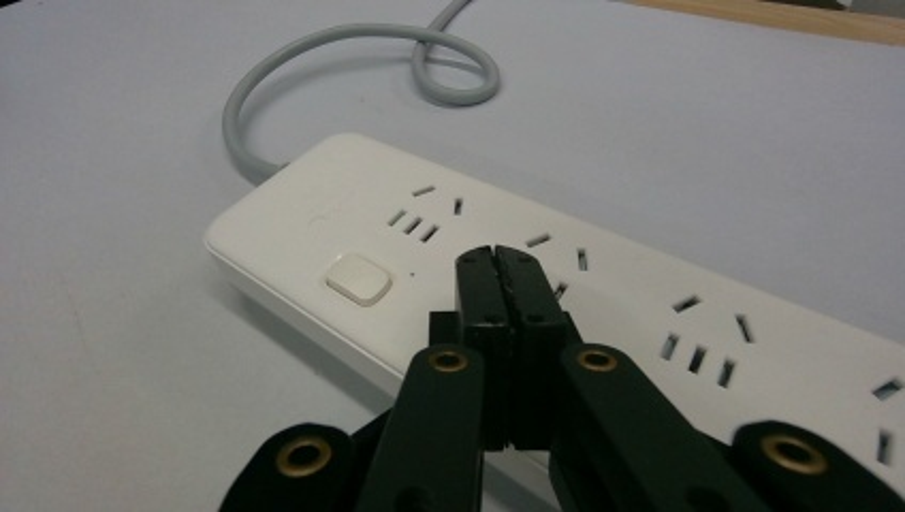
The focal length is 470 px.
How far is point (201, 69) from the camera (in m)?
0.284
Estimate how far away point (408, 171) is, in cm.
15.8
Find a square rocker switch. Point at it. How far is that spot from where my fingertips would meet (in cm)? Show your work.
Where the fingertips would meet: pixel (488, 282), depth ≈ 11.2 cm
Square rocker switch: pixel (359, 280), depth ≈ 12.6 cm
Forward = object depth − fingertip depth = 12.6 − 11.2 = 1.4 cm
Right of the fingertips ≈ -3.4 cm
Down from the fingertips ≈ 0.0 cm
Distance = √(forward² + right² + down²) = √(1.4² + (-3.4)² + 0.0²) = 3.7 cm
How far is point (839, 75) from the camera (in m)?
0.230
